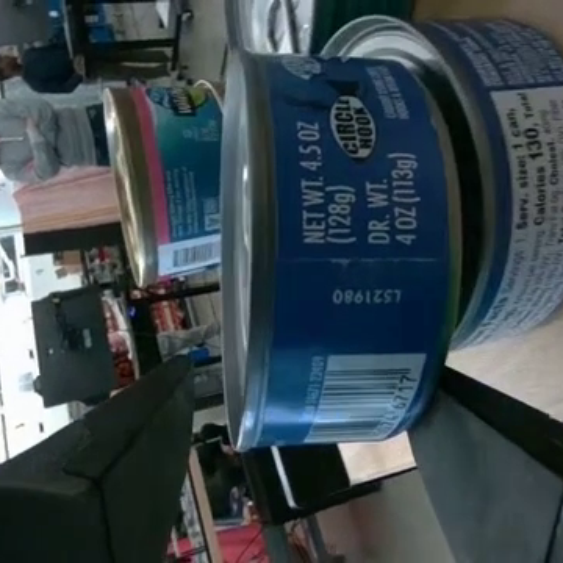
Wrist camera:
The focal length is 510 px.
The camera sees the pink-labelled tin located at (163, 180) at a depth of 18.9 cm.
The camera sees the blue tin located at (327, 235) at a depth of 7.9 cm.
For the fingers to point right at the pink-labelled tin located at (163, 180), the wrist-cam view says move up.
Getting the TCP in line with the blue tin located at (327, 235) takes 0.2 cm to the right and 3.6 cm up.
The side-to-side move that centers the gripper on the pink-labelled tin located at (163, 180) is 4.4 cm to the left.
